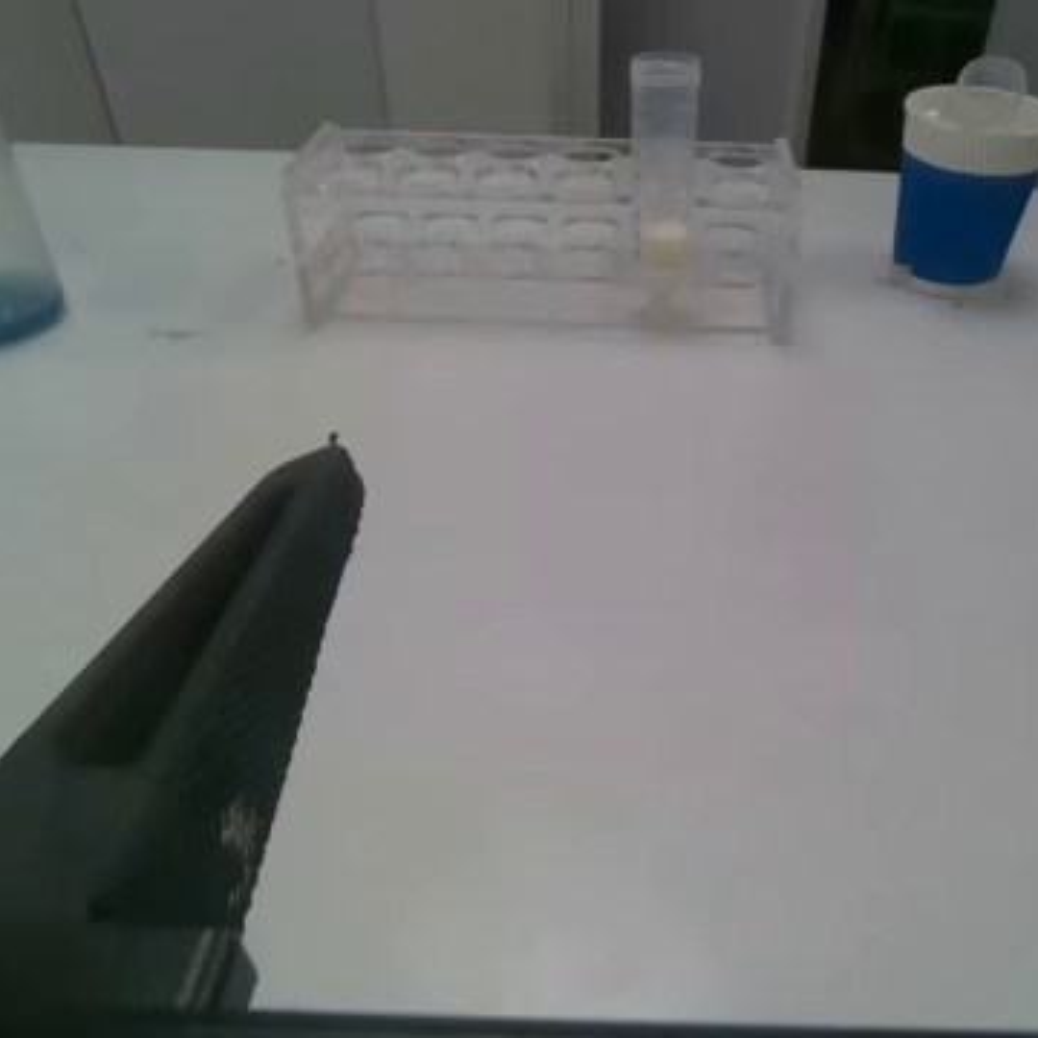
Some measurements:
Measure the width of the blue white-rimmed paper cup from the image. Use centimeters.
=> 6.2
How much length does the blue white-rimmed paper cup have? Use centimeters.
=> 10.0
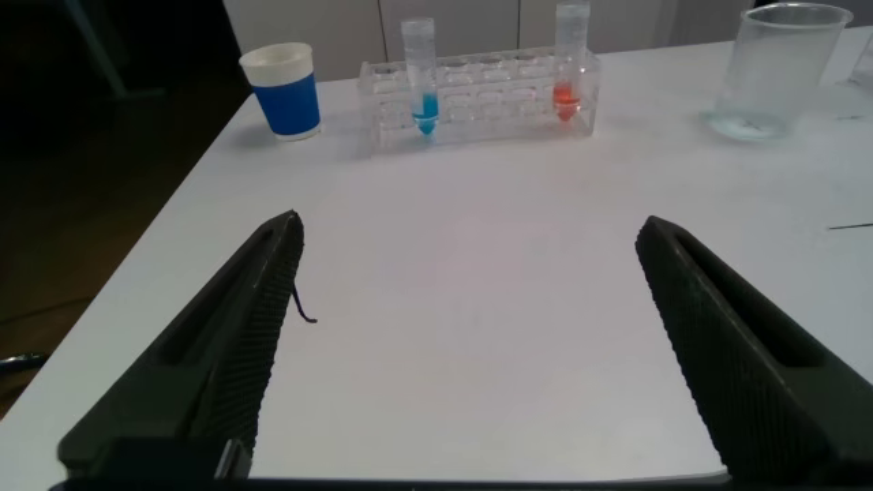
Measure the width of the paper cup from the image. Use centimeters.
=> 6.1
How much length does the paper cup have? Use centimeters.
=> 10.4
